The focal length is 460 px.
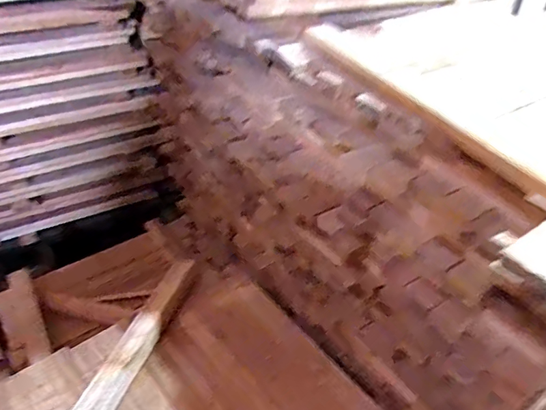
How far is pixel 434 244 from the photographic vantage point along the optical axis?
20.31 inches

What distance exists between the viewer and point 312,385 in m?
0.75

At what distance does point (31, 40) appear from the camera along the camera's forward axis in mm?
1199

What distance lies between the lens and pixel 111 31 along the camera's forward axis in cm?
127.8

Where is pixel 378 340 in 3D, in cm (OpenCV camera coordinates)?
(16.3, 20.9, 70.6)

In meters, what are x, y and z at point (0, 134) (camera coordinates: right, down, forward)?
(-0.728, -0.189, 1.271)

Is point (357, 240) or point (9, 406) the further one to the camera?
point (9, 406)

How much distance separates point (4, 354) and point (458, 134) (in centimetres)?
106.3

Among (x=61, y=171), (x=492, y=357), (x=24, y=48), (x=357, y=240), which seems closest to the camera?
(x=492, y=357)

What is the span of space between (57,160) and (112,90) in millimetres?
261

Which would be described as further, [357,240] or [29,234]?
[29,234]

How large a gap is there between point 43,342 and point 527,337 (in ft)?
3.38

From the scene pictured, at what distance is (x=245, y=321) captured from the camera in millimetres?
872

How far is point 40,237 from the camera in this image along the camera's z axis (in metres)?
1.51

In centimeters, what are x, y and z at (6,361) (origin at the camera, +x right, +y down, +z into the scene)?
(-58.5, 34.5, 104.5)

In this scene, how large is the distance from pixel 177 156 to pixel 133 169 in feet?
1.01

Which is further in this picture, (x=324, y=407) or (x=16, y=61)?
(x=16, y=61)

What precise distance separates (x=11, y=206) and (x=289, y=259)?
946mm

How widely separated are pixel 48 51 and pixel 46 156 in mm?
300

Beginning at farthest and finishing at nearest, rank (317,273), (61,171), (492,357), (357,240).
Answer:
(61,171) > (317,273) > (357,240) > (492,357)

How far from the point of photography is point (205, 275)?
96.8cm

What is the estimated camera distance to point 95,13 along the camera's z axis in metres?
1.18

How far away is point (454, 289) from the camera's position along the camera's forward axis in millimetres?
497
